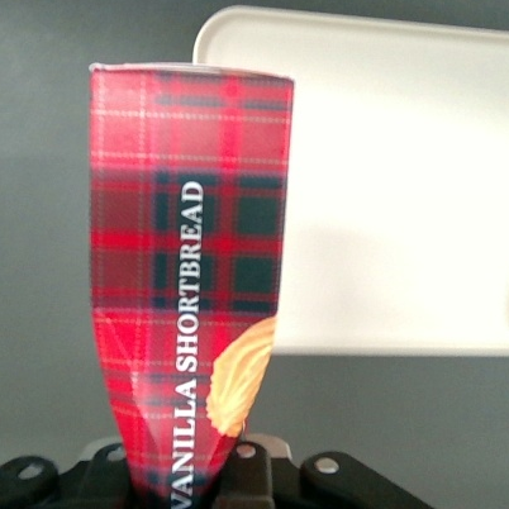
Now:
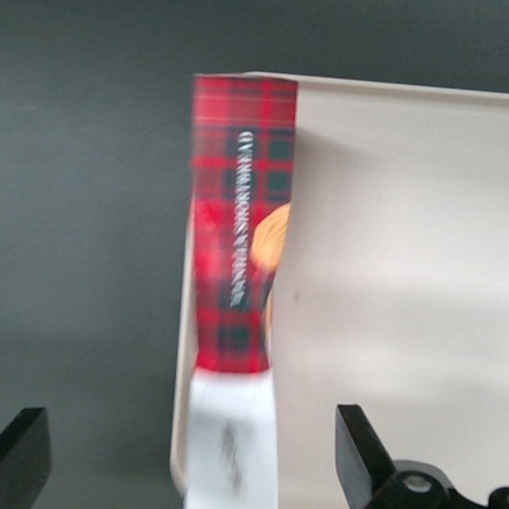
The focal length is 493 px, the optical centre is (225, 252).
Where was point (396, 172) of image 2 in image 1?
[346, 89]
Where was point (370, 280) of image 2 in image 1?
[326, 174]
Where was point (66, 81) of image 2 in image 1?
[81, 14]
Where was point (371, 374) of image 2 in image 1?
[327, 245]
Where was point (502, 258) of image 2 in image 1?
[422, 154]
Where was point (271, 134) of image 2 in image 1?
moved
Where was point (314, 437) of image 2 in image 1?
[286, 294]
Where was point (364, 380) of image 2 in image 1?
[322, 250]
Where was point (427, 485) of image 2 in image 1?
on the gripper
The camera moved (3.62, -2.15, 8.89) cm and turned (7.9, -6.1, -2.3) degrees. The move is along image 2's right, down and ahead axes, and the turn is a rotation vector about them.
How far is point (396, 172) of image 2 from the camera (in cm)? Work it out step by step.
Match in image 1: (346, 89)
Lens distortion: small
Without the rotation = (346, 89) rotated by (-7.9, 6.1, 2.3) degrees = (403, 164)
Shift in y = 164 - 172 = -8 px, too small to triangulate
Depth by eye: about 29.3 cm
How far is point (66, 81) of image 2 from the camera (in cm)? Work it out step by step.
Match in image 1: (81, 14)
Lens distortion: small
Without the rotation = (81, 14) rotated by (-7.9, 6.1, 2.3) degrees = (150, 93)
Shift in x = 150 - 66 = 84 px
Pixels from centre = 150 - 225 = -75 px
Depth = (focal length * move right - pixels from centre * move ahead) / shift = (493 * 3.62 - (-75) * 8.89) / 84 = (1784.66 - (-666.75)) / 84 = 2451.41 / 84 = 29.2 cm
